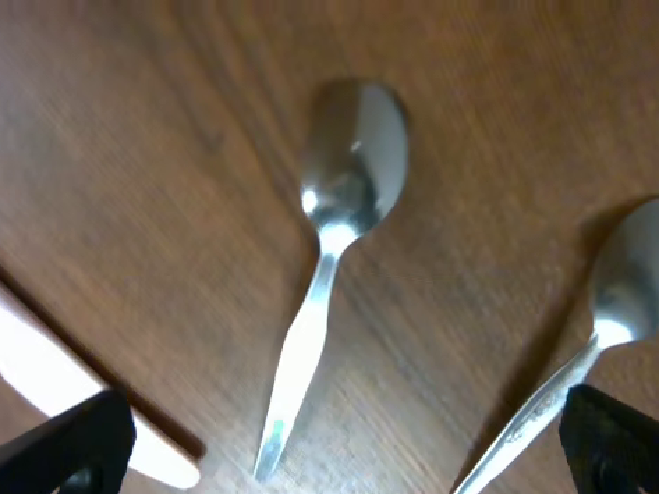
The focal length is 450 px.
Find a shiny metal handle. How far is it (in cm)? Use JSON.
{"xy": [304, 340], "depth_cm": 14.5}
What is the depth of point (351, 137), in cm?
12.6
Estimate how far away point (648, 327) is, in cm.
13.3
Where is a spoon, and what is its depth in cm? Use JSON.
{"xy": [642, 273], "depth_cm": 13.9}
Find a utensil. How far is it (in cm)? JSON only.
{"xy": [41, 368], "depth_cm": 14.2}
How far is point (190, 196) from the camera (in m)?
0.129
